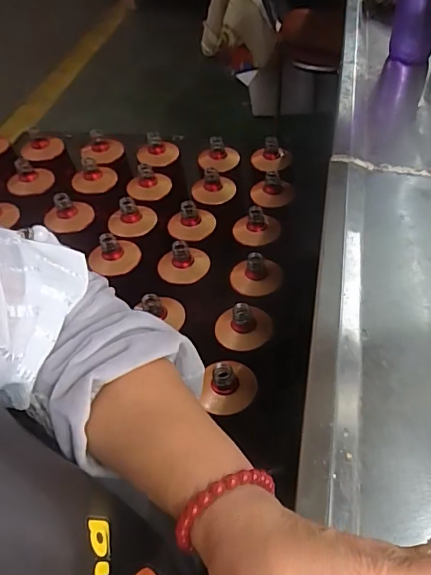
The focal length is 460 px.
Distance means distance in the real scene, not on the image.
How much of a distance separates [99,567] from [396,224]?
578 mm

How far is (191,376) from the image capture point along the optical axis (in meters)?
0.34

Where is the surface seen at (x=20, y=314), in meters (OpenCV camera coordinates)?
(-0.105, 0.018, 0.274)

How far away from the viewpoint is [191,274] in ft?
2.40

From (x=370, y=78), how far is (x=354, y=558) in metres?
0.75

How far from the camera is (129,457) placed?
257 millimetres

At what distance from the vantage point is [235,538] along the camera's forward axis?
0.636 feet

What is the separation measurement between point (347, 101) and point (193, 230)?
0.31 metres

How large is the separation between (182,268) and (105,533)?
53.1 centimetres

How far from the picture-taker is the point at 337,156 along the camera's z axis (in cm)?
57.3

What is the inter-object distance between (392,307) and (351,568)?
2.067ft

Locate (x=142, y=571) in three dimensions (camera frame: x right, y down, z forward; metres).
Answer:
(-0.045, 0.179, 0.277)

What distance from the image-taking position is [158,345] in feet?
0.98

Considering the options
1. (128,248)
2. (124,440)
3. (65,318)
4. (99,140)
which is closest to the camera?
(124,440)

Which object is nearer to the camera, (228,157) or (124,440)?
(124,440)

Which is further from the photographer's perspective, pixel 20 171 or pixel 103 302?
pixel 20 171

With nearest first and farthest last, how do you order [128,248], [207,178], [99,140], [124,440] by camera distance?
[124,440], [128,248], [207,178], [99,140]

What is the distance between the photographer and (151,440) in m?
0.25

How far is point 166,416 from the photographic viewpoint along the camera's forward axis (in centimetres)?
26.5

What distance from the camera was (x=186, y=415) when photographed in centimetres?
26.9

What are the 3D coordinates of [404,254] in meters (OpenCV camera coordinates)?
(0.291, -0.049, 0.675)

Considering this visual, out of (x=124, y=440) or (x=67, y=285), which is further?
(x=67, y=285)

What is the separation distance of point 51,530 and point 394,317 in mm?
669
